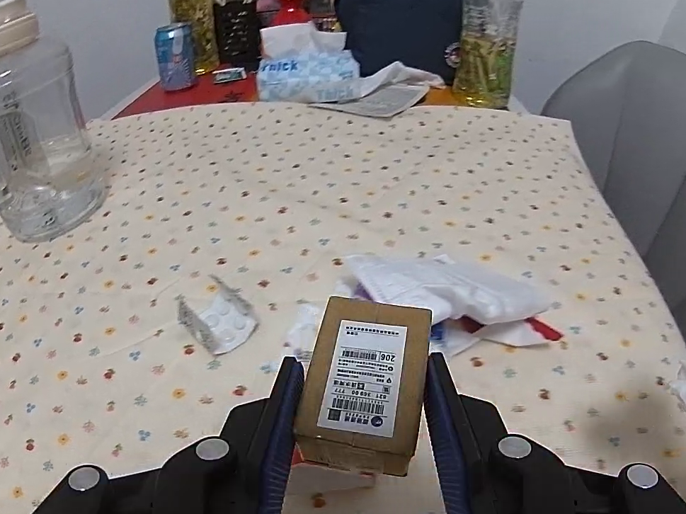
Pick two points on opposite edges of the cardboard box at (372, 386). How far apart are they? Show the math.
Physical size ≈ 3.1 cm
Endpoints: (306, 377), (422, 394)
Apparent size = √((422 - 306)² + (394 - 377)²) = 117 px
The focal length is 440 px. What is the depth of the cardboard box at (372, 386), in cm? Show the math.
Depth = focal length · physical size / apparent size = 440 · 3.1 / 117 = 11.7 cm
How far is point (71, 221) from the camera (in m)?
0.350
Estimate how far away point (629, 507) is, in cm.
5.7
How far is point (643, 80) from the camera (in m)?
0.535
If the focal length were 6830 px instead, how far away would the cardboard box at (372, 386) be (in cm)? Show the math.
Depth = focal length · physical size / apparent size = 6830 · 3.1 / 117 = 181.0 cm
